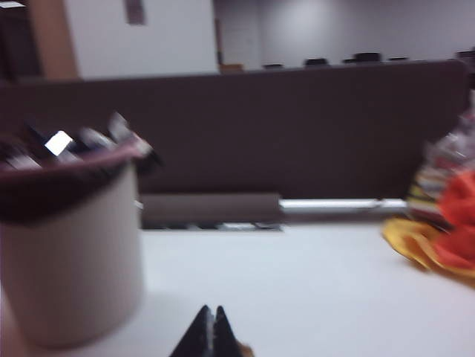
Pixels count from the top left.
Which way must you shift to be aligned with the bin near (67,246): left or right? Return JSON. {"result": "left"}
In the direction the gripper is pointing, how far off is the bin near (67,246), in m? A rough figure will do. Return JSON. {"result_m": 0.25}
